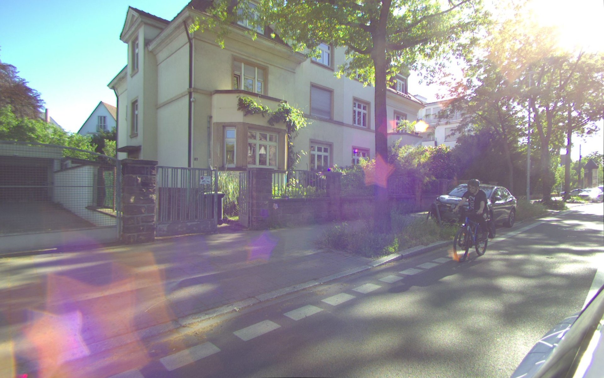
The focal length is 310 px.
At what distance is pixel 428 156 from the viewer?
69.2ft

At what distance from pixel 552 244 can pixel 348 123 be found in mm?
13490

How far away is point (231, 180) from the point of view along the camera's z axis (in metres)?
12.7

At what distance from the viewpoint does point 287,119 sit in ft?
47.9

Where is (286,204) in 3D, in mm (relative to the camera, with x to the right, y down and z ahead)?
(-362, 605, 10024)

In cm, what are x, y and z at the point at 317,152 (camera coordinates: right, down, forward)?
(115, -187, 1855)

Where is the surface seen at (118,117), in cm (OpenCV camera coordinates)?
(-1257, -453, 2190)

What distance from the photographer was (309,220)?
422 inches

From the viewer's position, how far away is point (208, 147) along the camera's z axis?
44.3ft

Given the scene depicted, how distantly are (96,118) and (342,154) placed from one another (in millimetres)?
50672

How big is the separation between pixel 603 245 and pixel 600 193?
34447 mm

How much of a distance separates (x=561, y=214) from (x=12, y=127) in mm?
39174

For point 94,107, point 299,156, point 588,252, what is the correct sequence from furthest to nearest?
point 94,107
point 299,156
point 588,252

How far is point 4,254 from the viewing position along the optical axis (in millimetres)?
5607

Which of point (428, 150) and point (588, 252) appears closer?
point (588, 252)

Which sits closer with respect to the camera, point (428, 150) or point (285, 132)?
point (285, 132)

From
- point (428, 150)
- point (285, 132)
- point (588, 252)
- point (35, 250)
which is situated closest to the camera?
point (35, 250)

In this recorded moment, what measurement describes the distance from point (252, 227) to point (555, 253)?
7.57 meters

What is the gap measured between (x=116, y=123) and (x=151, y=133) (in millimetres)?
7990

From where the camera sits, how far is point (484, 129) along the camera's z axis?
1099 inches

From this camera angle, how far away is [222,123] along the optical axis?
13.3 metres

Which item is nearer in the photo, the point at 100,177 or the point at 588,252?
the point at 588,252

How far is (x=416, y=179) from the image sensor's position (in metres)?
16.1
